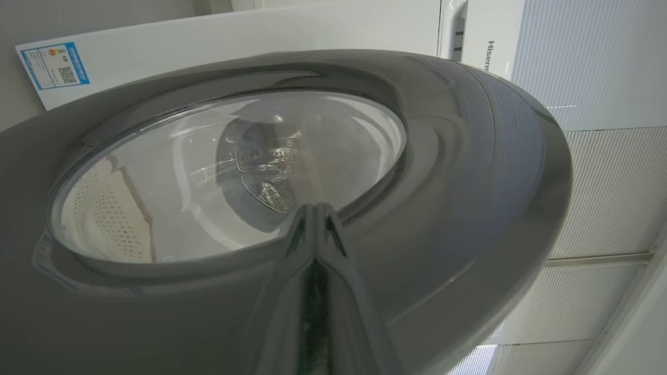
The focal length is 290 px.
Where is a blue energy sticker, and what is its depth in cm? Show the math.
Location: (54, 66)
Endpoints: (51, 45), (57, 88)
Apparent size = √((57 - 51)² + (88 - 45)²) = 43 px
True size ≈ 7.0 cm
Distance = focal length · true size / apparent size = 290 · 7.0 / 43 = 47.2 cm
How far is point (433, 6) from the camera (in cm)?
40.2
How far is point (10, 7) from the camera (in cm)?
45.6
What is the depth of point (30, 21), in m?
0.484
